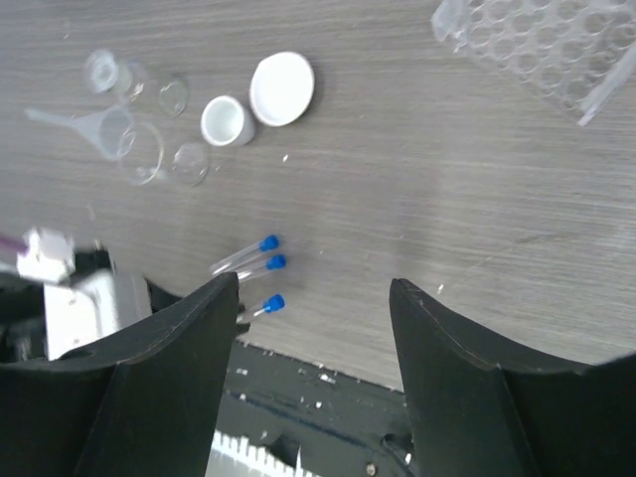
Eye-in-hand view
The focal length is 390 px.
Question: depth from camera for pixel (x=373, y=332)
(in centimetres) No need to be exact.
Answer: Roughly 35 cm.

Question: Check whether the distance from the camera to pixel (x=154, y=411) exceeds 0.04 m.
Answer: yes

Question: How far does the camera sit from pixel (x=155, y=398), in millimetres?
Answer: I'd estimate 75 mm.

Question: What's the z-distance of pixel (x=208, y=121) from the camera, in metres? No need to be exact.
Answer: About 0.37 m from the camera.

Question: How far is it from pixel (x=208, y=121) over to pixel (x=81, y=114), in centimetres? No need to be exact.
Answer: That's roughly 23 cm.

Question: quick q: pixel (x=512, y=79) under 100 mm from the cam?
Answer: no

